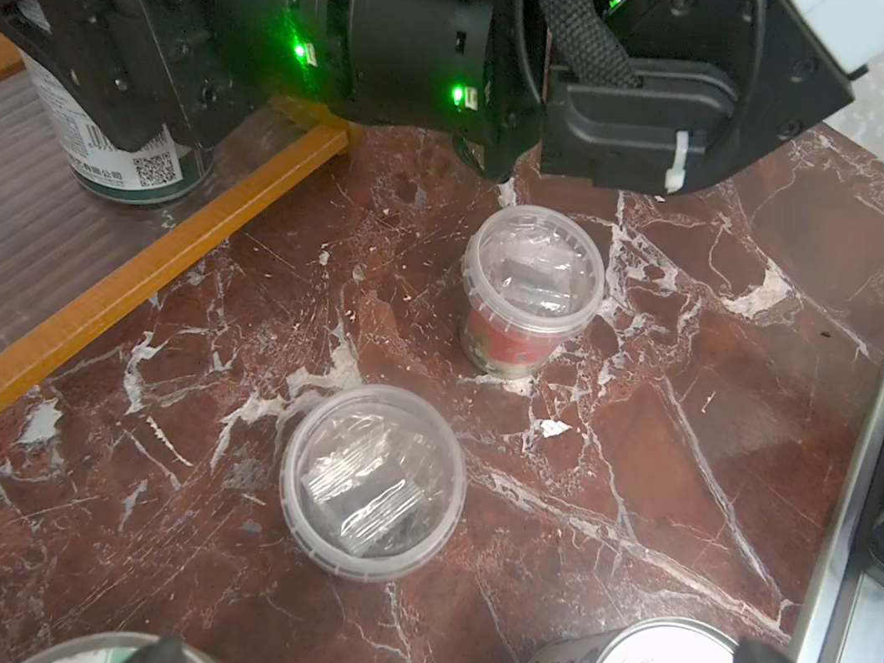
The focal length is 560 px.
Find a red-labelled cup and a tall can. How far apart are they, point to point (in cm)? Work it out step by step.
Red-labelled cup: pixel (534, 268), depth: about 27.5 cm
Tall can: pixel (151, 175), depth: about 29.2 cm
Gap across the image: about 20.2 cm
Depth gap = 29.2 - 27.5 = 1.7 cm
Total distance = sqrt(gap across the image^2 + depth gap^2) = sqrt(20.2^2 + 1.7^2) = 20.3 cm
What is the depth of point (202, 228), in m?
0.291
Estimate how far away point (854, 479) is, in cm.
32.5
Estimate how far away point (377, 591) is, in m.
0.251
